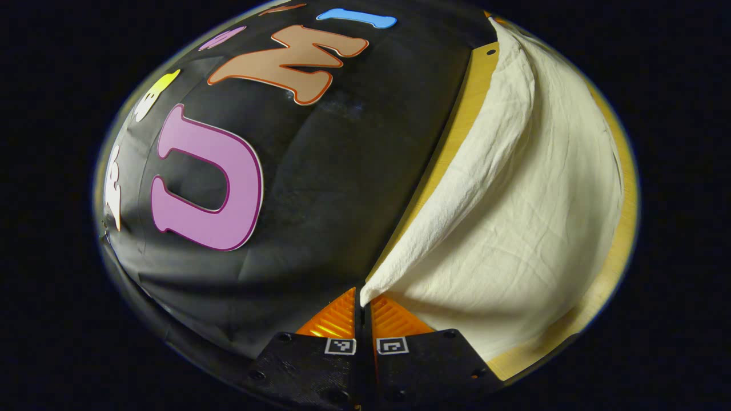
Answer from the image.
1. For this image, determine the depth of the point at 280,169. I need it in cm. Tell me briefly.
About 30.8 centimeters.
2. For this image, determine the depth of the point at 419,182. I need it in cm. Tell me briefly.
About 48.8 centimeters.
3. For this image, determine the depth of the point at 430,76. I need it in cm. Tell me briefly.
About 34.7 centimeters.
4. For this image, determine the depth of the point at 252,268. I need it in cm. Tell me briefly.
About 33.7 centimeters.
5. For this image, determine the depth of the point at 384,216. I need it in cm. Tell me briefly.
About 47.6 centimeters.
